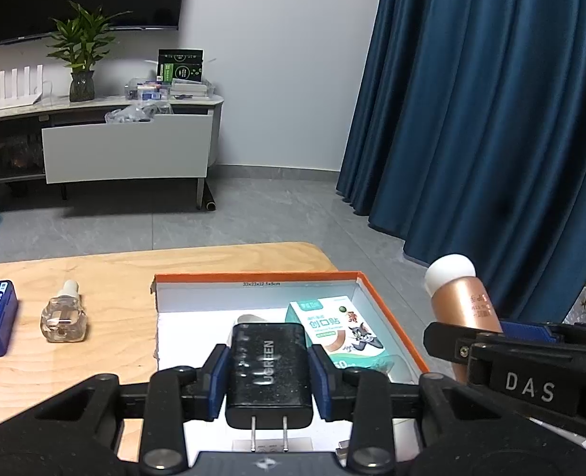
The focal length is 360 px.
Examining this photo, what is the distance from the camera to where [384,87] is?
138.6 cm

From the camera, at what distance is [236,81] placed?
1484 mm

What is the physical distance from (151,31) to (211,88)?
15.31 inches

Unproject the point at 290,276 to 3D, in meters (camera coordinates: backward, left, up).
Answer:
(-0.361, 0.003, -0.039)

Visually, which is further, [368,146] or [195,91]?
[368,146]

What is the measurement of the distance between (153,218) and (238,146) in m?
0.61

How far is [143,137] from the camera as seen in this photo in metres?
1.07

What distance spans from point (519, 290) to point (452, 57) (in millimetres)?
855

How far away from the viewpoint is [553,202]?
789 millimetres

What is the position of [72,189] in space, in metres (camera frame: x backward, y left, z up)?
(-1.343, 0.969, 0.236)

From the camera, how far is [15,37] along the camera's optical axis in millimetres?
949

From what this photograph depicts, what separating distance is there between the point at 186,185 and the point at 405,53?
1.13 meters

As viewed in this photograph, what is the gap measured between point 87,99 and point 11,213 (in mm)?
562

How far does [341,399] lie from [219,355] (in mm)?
46

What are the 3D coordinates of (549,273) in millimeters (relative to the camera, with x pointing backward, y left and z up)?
(-765, -693, -75)

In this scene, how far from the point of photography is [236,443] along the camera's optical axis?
0.22 m

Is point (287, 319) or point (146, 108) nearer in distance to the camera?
point (287, 319)

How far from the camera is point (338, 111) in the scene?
1.70 metres

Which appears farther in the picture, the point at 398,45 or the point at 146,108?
the point at 398,45

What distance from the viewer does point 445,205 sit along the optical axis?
1.20 metres

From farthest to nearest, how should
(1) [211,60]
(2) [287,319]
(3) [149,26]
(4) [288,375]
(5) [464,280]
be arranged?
(1) [211,60]
(3) [149,26]
(2) [287,319]
(5) [464,280]
(4) [288,375]

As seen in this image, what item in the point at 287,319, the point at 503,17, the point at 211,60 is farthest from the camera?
the point at 211,60

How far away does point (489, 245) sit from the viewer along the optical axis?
105.7cm
